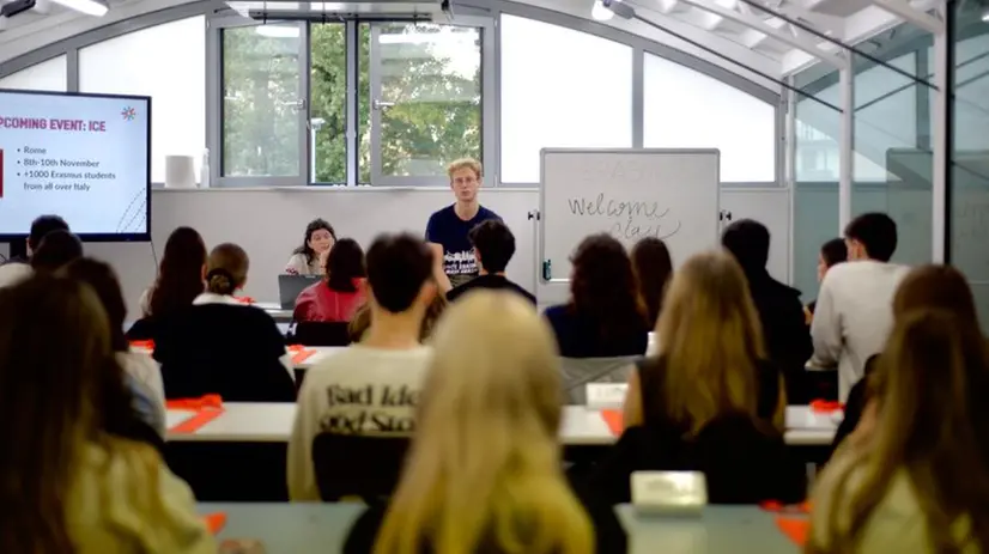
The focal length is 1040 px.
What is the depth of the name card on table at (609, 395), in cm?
329.7
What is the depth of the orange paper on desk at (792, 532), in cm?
207.8
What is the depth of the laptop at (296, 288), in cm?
625.0
